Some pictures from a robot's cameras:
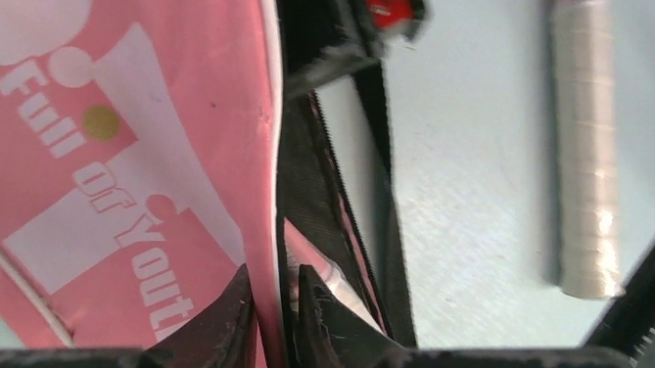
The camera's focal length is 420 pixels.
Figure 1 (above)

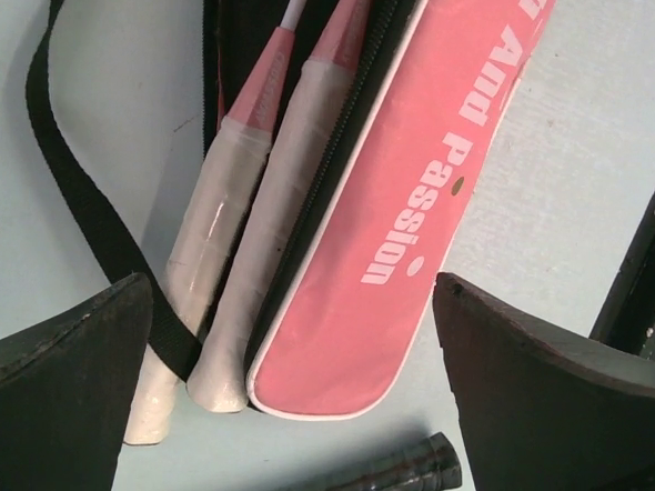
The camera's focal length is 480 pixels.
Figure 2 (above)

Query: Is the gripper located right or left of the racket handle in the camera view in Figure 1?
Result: Left.
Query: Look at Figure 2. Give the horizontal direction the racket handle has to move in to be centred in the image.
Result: Right.
